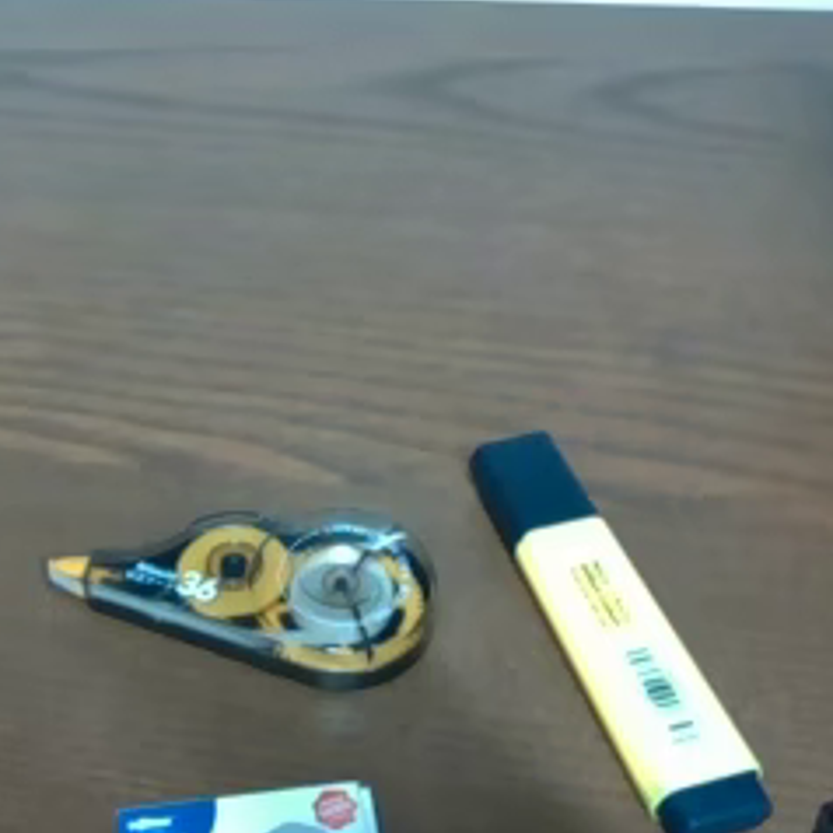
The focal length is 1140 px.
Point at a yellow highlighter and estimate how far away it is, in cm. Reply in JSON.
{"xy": [691, 768], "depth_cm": 23.9}
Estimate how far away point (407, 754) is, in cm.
25.9
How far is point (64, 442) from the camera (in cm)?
33.9
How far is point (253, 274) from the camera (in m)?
0.399
